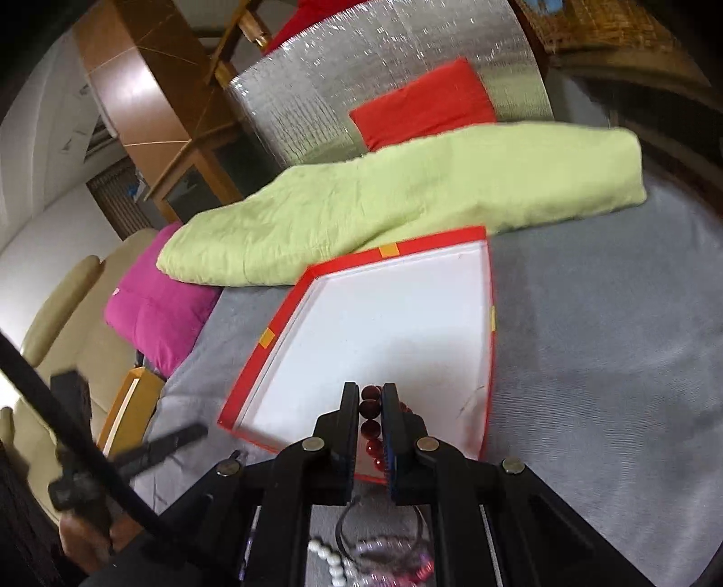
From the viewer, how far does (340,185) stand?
44.2 centimetres

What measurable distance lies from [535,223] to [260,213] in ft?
1.627

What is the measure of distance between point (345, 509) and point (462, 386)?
0.130 meters

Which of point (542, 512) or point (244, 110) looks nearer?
point (542, 512)

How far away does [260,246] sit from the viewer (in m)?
0.414

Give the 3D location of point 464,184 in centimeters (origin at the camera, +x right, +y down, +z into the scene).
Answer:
(12.6, -17.2, 31.2)

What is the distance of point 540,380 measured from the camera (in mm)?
174

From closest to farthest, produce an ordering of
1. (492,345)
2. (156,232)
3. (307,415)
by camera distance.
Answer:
(492,345), (307,415), (156,232)

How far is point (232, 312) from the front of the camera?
0.498 m

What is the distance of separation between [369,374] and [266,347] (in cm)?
15.4

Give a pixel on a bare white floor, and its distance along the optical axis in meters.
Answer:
(384, 325), 0.284 meters

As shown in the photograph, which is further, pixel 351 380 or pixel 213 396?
pixel 213 396

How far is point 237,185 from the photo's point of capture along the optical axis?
0.835 m

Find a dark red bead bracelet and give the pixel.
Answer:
[369, 427]

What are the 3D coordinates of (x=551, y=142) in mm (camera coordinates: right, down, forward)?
(242, -230, 247)

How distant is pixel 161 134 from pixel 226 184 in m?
0.371

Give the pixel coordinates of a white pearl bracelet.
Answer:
[330,560]

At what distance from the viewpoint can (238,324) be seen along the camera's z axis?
454mm

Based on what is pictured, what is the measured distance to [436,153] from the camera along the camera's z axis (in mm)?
354

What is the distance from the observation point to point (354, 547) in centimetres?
14.6
